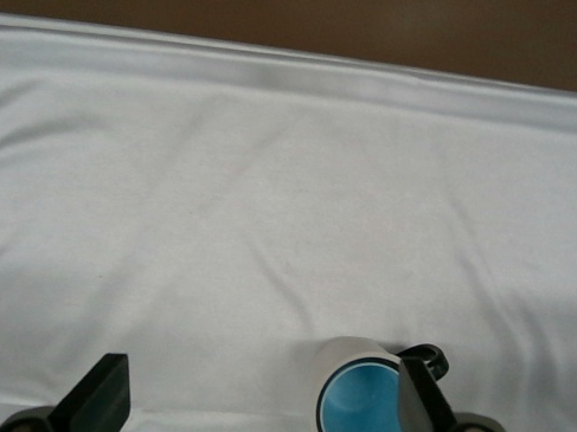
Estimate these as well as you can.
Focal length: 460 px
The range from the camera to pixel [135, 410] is 42.7 centimetres.
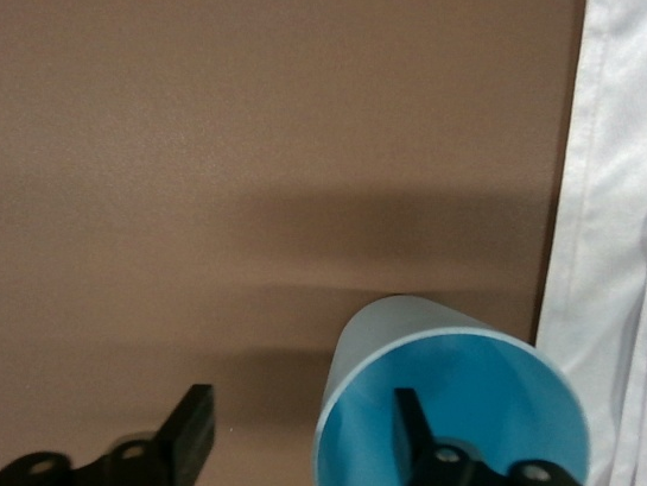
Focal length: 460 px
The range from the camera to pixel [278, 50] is 18.9 centimetres.
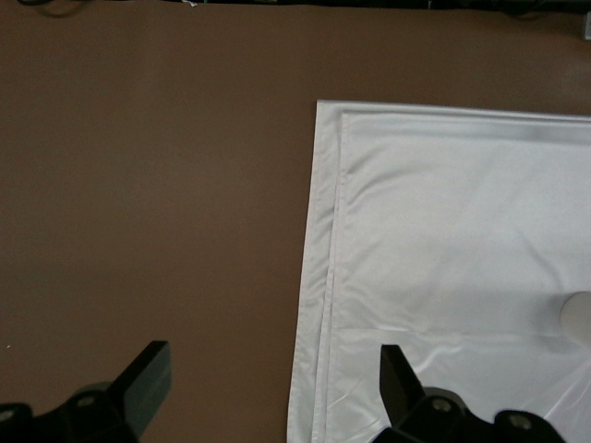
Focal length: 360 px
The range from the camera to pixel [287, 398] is 60.6 centimetres.
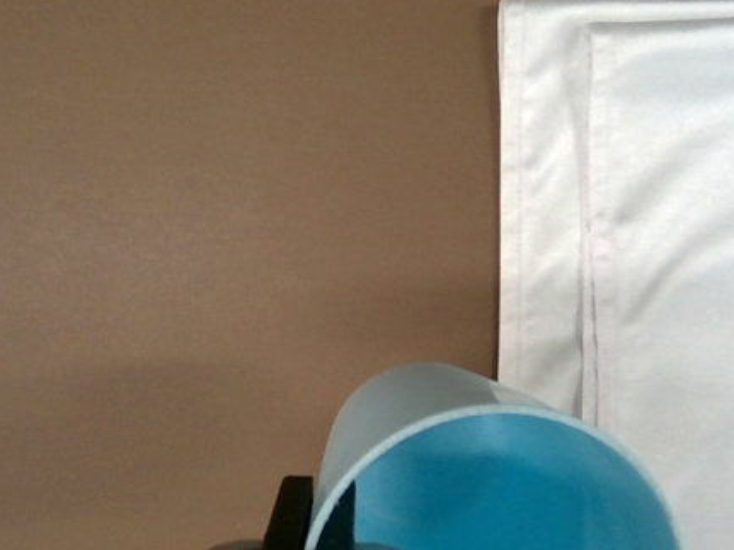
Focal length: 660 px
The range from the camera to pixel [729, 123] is 34.2 centimetres.
